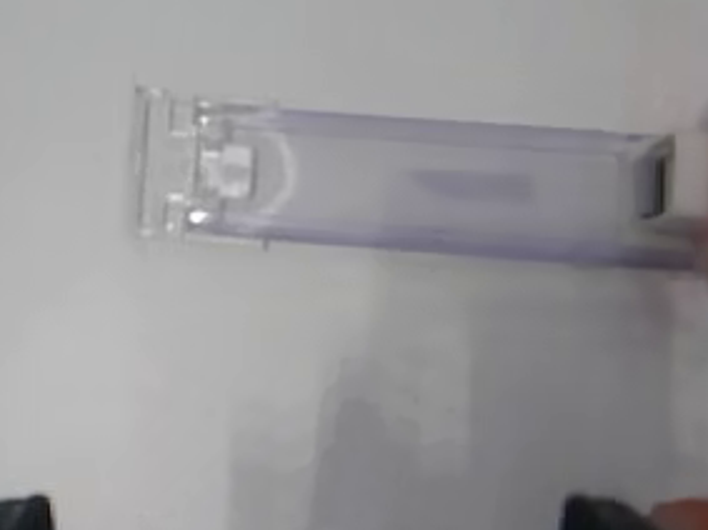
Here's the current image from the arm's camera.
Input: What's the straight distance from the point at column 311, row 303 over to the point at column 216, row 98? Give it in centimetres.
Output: 6 cm
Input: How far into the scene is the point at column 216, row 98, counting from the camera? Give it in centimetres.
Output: 32 cm
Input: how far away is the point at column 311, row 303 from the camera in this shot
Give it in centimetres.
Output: 31 cm
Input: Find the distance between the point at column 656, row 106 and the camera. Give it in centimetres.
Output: 32 cm
